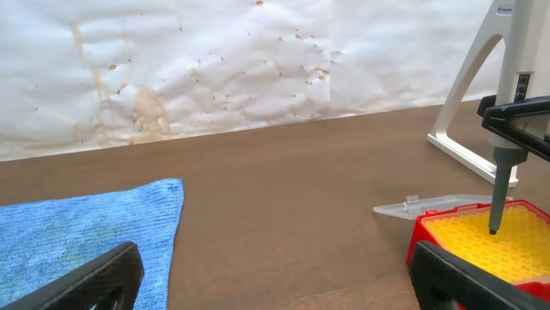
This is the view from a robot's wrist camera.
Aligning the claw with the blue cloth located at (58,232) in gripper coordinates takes 11.2 inches left and 6.9 inches down.
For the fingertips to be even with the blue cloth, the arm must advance 7.3 inches.
